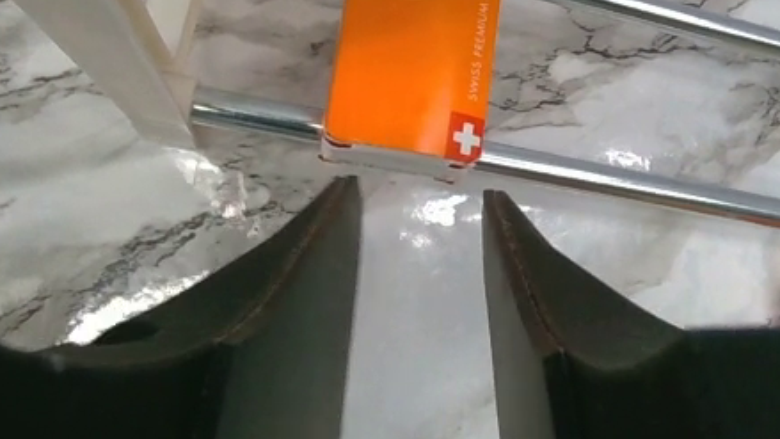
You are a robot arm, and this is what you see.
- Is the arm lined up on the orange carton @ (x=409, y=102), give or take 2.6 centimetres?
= yes
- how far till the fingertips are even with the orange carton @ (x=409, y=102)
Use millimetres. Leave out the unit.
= 20
